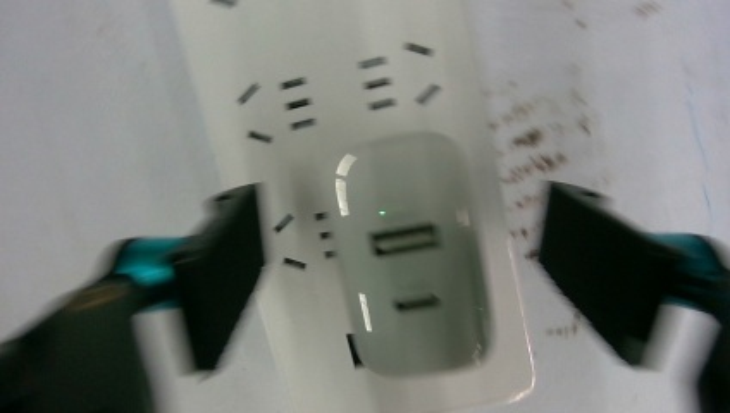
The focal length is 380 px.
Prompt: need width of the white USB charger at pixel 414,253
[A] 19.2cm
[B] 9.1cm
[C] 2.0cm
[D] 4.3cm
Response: D

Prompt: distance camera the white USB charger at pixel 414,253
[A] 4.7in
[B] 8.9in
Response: A

